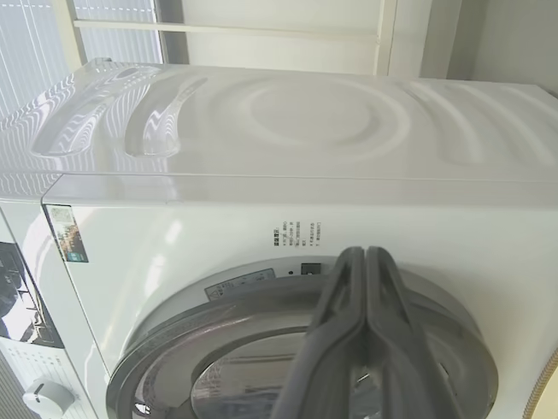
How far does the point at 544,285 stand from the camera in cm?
45.2

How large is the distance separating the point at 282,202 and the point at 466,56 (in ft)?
3.10

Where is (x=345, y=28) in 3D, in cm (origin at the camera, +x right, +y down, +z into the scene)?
(19.8, -55.1, 128.1)

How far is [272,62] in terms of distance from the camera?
135.7cm

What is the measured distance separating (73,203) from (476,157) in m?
0.44

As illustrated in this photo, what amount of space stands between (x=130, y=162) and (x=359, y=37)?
99.3 cm

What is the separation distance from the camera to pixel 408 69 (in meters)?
1.34

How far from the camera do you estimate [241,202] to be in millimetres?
409

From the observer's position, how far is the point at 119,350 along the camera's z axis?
1.749ft

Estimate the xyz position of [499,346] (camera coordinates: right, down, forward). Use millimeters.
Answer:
(288, 182, 513)

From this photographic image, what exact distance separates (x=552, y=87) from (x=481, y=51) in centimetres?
37.5

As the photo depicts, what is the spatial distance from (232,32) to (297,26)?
0.19m

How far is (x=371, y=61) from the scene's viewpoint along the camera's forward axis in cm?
132.7

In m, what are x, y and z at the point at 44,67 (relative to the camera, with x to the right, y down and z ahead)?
(-0.698, -0.424, 1.397)

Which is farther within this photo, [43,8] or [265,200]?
[43,8]

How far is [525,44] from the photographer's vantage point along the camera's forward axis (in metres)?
0.84

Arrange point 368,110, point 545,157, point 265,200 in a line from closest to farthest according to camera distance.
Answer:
point 265,200 < point 545,157 < point 368,110

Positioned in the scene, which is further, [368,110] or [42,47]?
[42,47]

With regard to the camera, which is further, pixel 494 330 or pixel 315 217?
pixel 494 330

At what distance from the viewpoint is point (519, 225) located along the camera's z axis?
16.01 inches

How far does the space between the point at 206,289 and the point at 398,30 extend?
113.6 cm

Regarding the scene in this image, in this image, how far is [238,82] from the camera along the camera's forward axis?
713 mm

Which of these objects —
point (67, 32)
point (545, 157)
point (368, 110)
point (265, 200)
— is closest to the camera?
point (265, 200)
